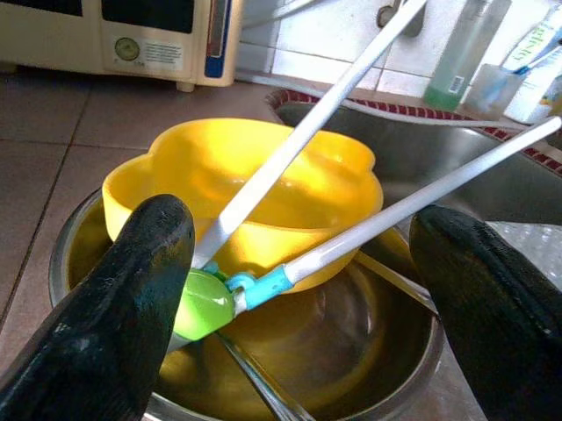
Query: what is distance of the steel dish @ (79,263) to the camera
Tell me briefly.
Result: Somewhere near 13.3 cm.
Query: Camera-to-pixel (320,190) range? Tell me briefly.
Result: It's 21.1 cm away.
Query: Determine the distance from the steel dish @ (79,263) to pixel (202,123). Tell me briefly.
Result: Close to 9.1 cm.
Query: Quick one: depth of pixel (353,162)? Tell me briefly.
Result: Depth: 20.6 cm.
Query: 6 cm — is pixel (184,317) closer than that to the camera? True or false?
Result: False.
Query: I'd like to know which is nearer the camera: pixel (236,233) or pixel (202,123). Tell me briefly.
Result: Going with pixel (236,233).
Query: the camera and pixel (400,276) less than 8 cm apart? True or false?
Result: False.
